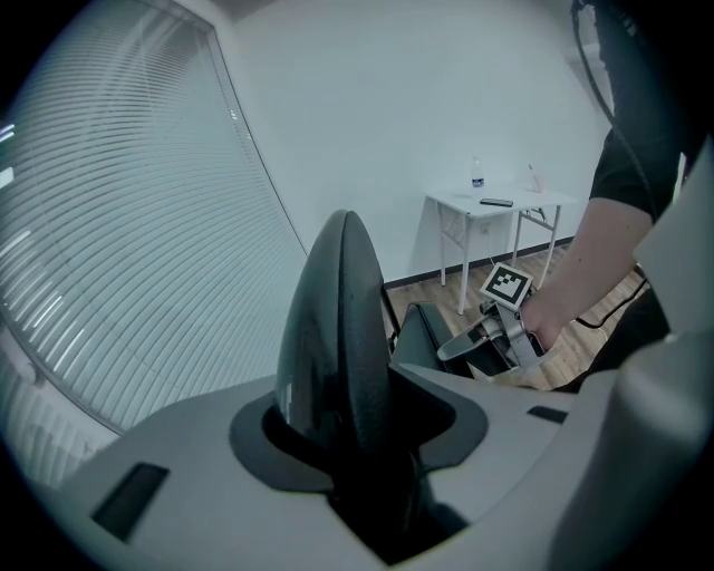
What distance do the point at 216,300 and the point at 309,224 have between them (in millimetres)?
940

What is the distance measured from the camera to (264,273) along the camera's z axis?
0.659 m

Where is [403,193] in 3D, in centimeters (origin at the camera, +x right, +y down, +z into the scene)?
(32.4, -65.1, 109.3)

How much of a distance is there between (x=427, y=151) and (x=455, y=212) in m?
0.465

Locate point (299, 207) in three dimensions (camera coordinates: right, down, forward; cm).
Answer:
(-42.6, -56.2, 113.4)

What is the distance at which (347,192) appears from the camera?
42.78 inches

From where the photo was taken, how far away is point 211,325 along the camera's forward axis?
38.0cm

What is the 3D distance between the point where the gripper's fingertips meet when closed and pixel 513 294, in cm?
23.8

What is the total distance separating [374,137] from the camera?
88.1 centimetres

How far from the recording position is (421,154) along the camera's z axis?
0.934 metres

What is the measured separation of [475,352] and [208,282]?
2.174 feet

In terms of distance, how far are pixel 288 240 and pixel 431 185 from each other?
1040 mm

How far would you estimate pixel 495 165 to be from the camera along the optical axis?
911mm

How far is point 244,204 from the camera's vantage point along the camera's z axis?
605 mm

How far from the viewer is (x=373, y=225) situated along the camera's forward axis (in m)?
1.228

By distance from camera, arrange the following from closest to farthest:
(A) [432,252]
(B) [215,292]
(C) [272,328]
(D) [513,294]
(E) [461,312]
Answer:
(D) [513,294]
(B) [215,292]
(C) [272,328]
(E) [461,312]
(A) [432,252]

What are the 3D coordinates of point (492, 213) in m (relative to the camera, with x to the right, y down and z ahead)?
(0.626, -0.331, 0.626)

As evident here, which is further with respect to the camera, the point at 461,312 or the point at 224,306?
the point at 461,312

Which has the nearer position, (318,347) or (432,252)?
(318,347)

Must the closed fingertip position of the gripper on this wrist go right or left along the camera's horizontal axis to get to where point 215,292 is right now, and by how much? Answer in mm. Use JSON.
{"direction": "left", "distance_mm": 435}

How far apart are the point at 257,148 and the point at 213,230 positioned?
0.587 metres

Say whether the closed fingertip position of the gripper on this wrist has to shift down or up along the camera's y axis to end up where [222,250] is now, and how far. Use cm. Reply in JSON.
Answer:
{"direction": "up", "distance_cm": 16.8}

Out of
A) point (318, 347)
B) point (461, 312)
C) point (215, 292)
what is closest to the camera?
point (318, 347)

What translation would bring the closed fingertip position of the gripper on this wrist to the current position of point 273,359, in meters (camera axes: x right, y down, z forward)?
(-0.327, 0.233, 0.461)

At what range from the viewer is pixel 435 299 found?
132.0 centimetres

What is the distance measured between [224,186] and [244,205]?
0.385ft

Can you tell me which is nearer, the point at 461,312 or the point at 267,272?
the point at 267,272
